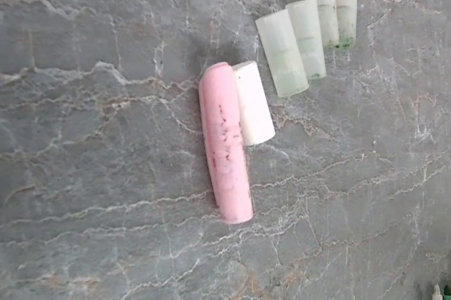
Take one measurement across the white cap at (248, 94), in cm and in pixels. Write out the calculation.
Real span ≈ 3.2 cm
Edges: (240, 64), (261, 143)
Apparent span = sqrt((261 - 240)^2 + (143 - 64)^2) = 82 px
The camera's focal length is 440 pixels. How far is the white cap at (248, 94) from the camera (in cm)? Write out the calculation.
Distance = focal length * real span / apparent span = 440 * 3.2 / 82 = 17.2 cm
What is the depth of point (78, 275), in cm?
14.1
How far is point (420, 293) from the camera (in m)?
0.32
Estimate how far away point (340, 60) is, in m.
0.25
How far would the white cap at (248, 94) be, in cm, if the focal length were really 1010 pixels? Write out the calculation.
Distance = focal length * real span / apparent span = 1010 * 3.2 / 82 = 39.4 cm
